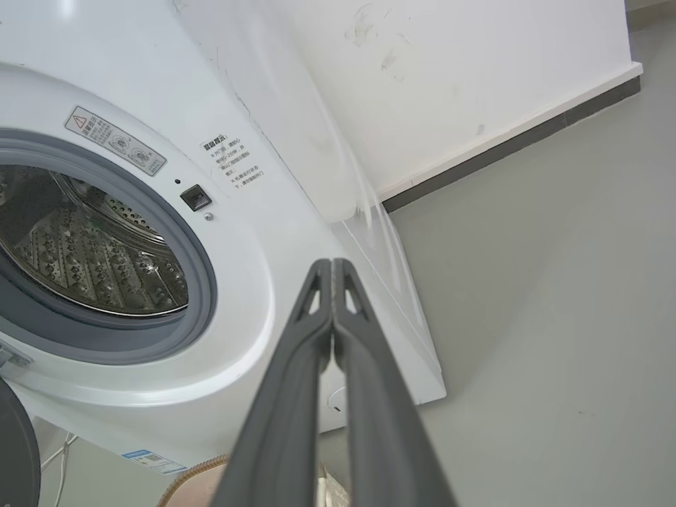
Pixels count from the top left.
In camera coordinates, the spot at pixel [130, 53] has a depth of 23.9 centimetres.
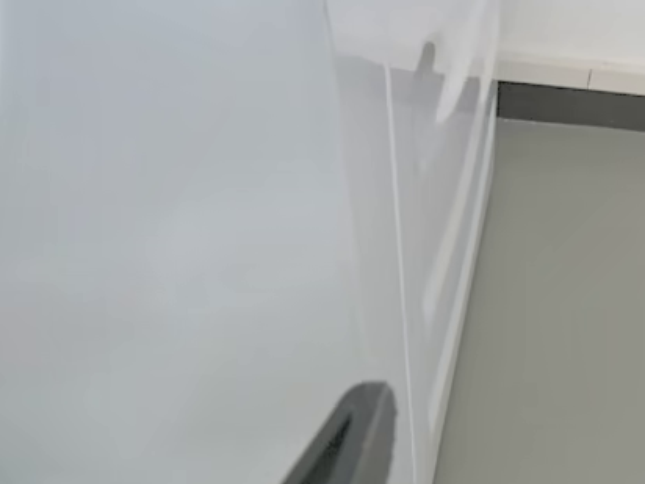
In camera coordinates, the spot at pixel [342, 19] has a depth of 21.5 centimetres.
